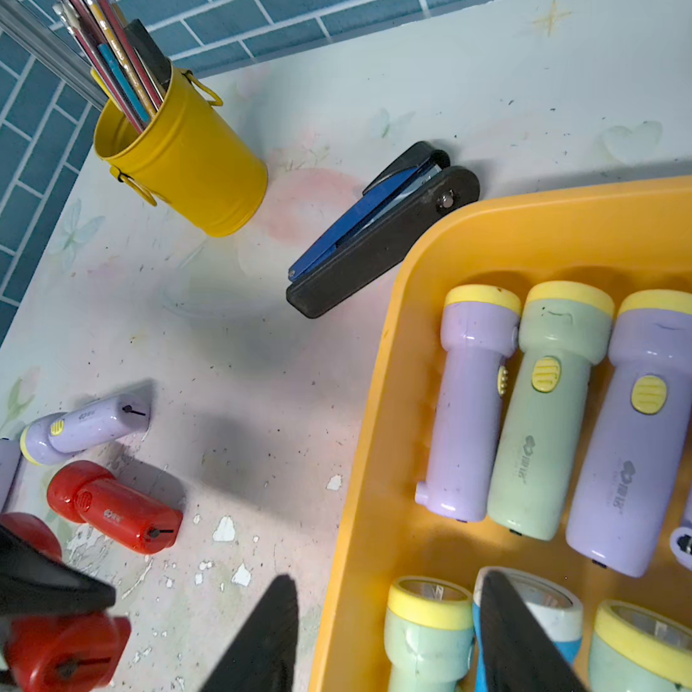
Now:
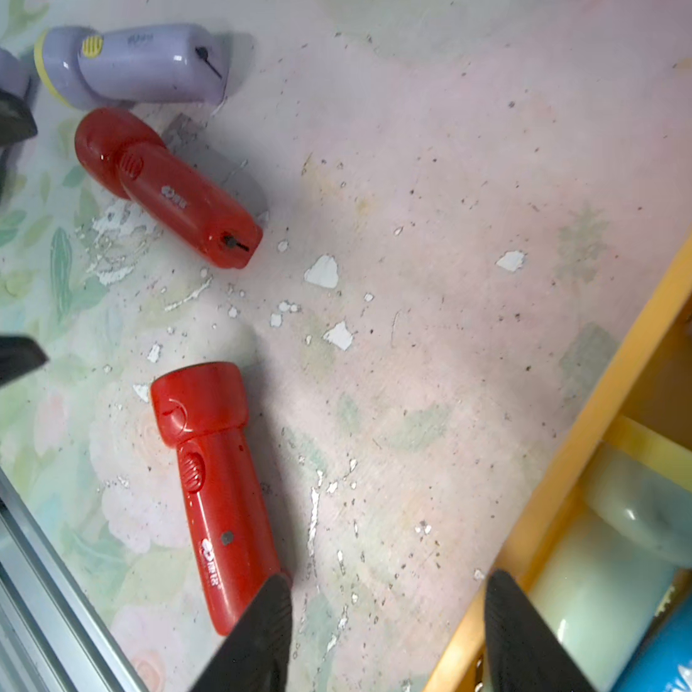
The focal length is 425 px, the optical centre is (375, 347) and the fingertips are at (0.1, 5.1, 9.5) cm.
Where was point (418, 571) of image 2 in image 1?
out of view
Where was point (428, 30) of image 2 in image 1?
[259, 351]
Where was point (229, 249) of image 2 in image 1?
[155, 538]
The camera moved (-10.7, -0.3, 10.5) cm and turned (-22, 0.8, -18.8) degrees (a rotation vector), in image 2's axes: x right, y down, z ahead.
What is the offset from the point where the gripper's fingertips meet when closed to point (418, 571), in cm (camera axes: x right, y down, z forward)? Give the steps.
Match in image 1: out of view, so can't triangulate
Depth: about 20.4 cm
Right of the camera: about 2.1 cm
Down from the camera: about 10.0 cm
From the fingertips = (right, down, depth) - fingertips = (2.1, 10.0, 20.4) - (0.1, 5.1, 9.5) = (2.0, 4.9, 10.9) cm
Between the fingers? no
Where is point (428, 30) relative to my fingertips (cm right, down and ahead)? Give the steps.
Match in image 1: (259, 351)
Lens distortion: small
With the camera's turn undone = (259, 351) rotated by (22, -0.8, 18.8) degrees = (275, 138)
Shift in x = 275 - 428 = -153 px
Pixels from centre = 275 - 375 = -100 px
Depth = (focal length * move right - pixels from centre * move ahead) / shift = (425 * (-10.7) - (-100) * 10.5) / (-153) = (-4547.5 - (-1050)) / (-153) = -3497.5 / (-153) = 22.9 cm
Right of the camera: about 2.9 cm
Down from the camera: about -16.0 cm
From the fingertips = (right, down, depth) - fingertips = (2.9, -16.0, 22.9) - (0.1, 5.1, 9.5) = (2.8, -21.1, 13.4) cm
Between the fingers? no
